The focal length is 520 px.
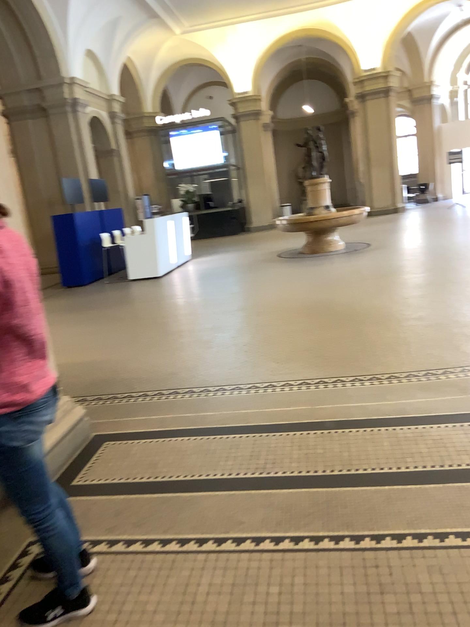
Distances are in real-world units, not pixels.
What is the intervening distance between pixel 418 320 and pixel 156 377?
2418mm

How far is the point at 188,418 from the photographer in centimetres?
347

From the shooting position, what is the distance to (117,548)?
2.22 meters

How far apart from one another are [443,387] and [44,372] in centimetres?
261

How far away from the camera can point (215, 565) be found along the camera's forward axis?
2043mm

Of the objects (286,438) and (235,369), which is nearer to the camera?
(286,438)

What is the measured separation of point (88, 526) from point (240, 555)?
772 mm

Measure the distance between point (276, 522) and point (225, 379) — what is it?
1.93m

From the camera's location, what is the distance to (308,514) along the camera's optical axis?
2.25 meters

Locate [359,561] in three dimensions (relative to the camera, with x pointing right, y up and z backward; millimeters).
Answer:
(462, -929, -1945)

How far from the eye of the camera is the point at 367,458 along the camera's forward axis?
267cm

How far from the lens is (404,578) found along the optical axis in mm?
1844

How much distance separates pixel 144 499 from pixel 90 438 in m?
0.90

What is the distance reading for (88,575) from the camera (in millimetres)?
2086

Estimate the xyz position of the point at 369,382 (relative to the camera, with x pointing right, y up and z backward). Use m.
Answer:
(0.94, -0.49, -3.67)

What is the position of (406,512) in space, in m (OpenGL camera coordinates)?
(0.71, -0.83, -2.16)

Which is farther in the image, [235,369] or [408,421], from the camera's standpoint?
[235,369]

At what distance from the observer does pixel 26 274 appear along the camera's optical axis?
1.61 metres

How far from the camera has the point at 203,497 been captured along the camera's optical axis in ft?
8.22

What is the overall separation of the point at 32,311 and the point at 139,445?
1716 mm
